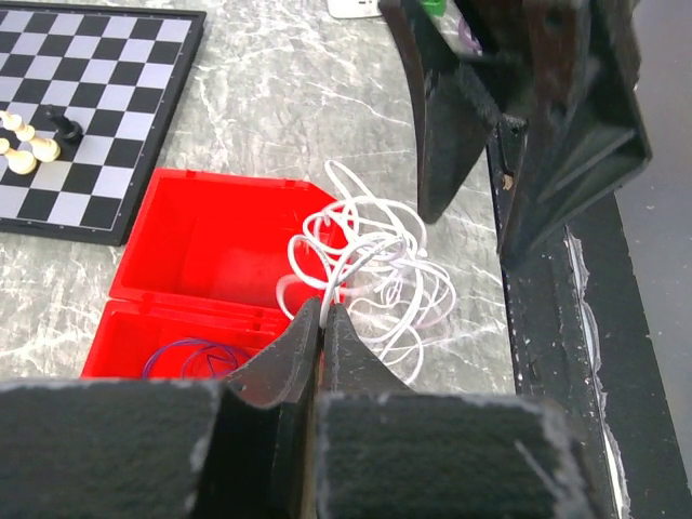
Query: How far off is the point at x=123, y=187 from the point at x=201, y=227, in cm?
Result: Approx. 9.3 centimetres
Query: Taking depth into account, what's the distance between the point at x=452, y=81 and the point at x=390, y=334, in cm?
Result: Approx. 22.8 centimetres
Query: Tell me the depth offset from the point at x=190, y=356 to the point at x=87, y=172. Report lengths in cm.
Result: Approx. 6.4 centimetres
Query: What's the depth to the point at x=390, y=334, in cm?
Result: Approx. 38.0 centimetres
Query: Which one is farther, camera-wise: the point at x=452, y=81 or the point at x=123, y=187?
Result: The point at x=123, y=187
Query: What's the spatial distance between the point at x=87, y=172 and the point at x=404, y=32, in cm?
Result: Approx. 38.7 centimetres
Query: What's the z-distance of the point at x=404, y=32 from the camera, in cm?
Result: Approx. 20.1 centimetres
